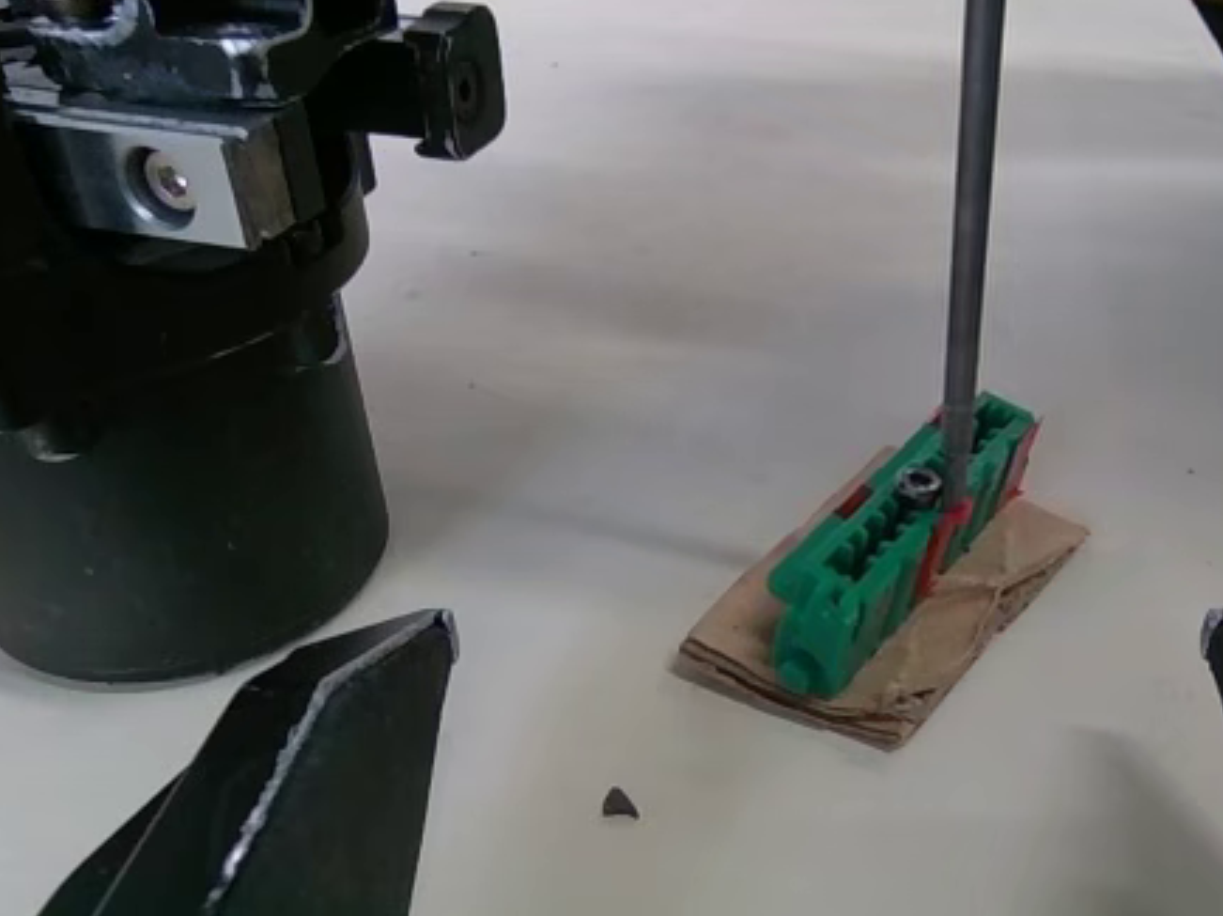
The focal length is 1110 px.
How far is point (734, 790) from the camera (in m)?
0.112
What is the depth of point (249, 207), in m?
0.082
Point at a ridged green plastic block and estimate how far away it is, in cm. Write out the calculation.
Location: (849, 582)
Edges: (848, 496), (934, 573)
Span in the image = sqrt((934 - 848)^2 + (573 - 496)^2) = 115 px
Real span: about 1.3 cm
Depth = focal length * real span / span in the image = 1110 * 1.3 / 115 = 12.5 cm
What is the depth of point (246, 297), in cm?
9.8
